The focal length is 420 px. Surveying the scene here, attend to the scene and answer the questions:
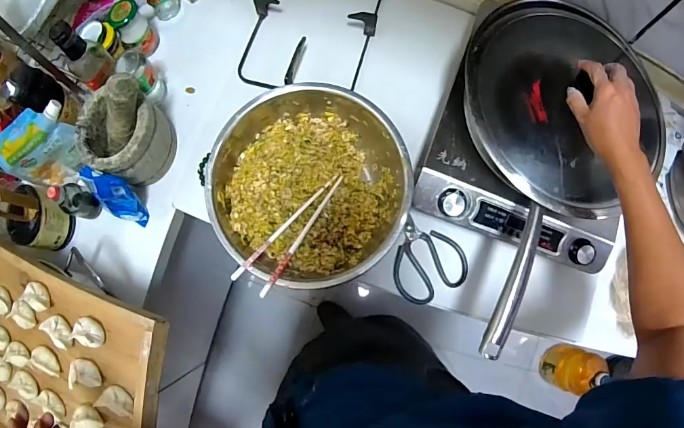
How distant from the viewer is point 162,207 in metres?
0.660

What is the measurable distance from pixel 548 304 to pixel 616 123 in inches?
12.61

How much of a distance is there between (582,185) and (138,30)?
76.6 cm

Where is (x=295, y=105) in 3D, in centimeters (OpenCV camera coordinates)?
(-7.5, -16.5, 62.9)

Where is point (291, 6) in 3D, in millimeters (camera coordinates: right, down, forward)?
(-104, -373, 692)

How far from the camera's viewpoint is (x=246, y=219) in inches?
22.93

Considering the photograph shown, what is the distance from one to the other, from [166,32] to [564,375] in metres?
1.457

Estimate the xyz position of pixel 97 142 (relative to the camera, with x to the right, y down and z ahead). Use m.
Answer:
(-0.405, -0.102, 0.591)

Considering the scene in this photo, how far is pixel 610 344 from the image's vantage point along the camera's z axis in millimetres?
629

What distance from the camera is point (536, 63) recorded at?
57.9 cm

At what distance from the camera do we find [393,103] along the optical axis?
0.661 m

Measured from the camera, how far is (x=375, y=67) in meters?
0.677

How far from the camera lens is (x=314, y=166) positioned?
2.079 feet

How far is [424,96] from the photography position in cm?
66.7

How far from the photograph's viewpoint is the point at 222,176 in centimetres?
59.4

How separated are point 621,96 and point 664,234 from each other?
171mm

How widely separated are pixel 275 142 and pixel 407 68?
260 mm
